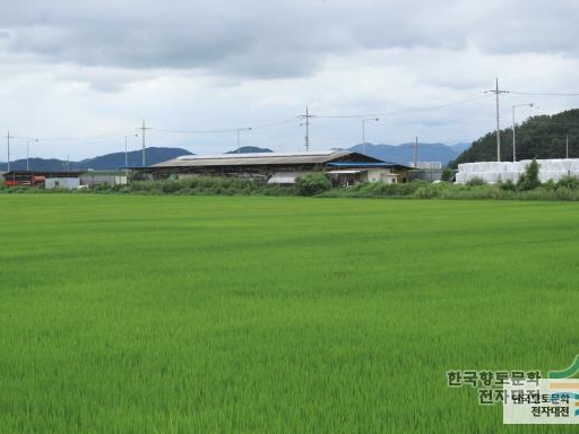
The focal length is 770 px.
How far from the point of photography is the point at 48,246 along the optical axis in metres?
17.4

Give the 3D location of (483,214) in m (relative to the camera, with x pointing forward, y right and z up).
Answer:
(31.24, 7.87, 0.11)

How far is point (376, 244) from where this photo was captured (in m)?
17.2

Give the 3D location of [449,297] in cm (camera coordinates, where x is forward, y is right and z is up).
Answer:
(950, 198, -100)

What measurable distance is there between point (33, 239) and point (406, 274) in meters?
11.6

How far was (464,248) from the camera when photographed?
16.2 metres

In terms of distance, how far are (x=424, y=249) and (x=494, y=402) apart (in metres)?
11.0

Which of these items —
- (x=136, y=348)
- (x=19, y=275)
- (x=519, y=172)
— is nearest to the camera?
(x=136, y=348)

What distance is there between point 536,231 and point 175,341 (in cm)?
1631

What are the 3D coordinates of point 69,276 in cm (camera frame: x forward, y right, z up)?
(1192, -344, -93)

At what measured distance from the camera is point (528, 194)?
4922cm

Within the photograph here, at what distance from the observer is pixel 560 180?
51.2m

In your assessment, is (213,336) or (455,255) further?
(455,255)

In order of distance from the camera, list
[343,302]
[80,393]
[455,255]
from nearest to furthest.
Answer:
[80,393]
[343,302]
[455,255]

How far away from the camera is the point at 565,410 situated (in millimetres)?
4900

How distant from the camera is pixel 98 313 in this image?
28.0ft

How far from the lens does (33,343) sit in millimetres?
6967

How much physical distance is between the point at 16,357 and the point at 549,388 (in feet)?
13.8

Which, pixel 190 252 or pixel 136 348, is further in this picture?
pixel 190 252

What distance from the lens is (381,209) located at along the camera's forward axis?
37.0 m

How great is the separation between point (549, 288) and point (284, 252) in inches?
247

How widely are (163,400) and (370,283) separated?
19.8 ft
